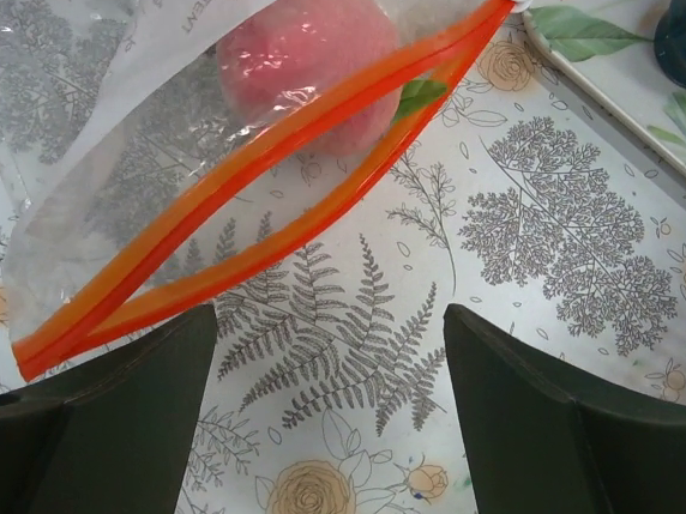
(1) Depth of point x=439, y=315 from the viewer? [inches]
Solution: 9.1
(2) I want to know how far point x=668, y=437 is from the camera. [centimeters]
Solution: 5.0
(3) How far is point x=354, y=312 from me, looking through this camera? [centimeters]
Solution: 22.9
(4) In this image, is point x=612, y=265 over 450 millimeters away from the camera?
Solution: no
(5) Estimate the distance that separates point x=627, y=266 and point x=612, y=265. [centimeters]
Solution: 0.8
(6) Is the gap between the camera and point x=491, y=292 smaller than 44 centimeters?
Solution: yes
